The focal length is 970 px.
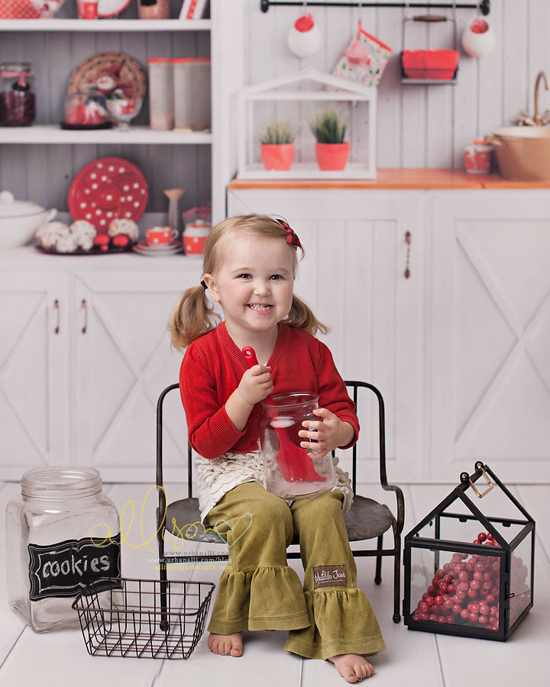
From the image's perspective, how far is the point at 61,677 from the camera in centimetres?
208

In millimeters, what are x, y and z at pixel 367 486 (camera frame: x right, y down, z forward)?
(312, 485, 3279)

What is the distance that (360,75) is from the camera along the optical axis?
350cm

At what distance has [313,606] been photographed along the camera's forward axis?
2.11 metres

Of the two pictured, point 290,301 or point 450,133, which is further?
point 450,133

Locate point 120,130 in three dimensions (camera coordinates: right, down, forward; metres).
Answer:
(-0.52, -0.71, 3.25)

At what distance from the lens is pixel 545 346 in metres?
3.20

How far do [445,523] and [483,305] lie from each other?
1.02m

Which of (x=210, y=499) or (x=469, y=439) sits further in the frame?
(x=469, y=439)

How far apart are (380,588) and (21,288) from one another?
1.54m

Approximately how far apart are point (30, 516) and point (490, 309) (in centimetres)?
166

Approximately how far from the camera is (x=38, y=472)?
2314 mm

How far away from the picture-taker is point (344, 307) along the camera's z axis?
10.5 ft

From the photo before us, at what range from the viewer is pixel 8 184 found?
361 cm

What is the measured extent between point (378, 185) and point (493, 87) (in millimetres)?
782

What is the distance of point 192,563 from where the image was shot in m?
2.66

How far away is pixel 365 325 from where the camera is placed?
10.5ft

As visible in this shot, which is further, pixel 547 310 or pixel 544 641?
pixel 547 310

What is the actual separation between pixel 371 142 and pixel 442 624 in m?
1.66

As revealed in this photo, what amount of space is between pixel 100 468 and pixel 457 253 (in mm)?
1391

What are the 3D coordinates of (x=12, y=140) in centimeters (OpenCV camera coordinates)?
(-87, -68, 323)
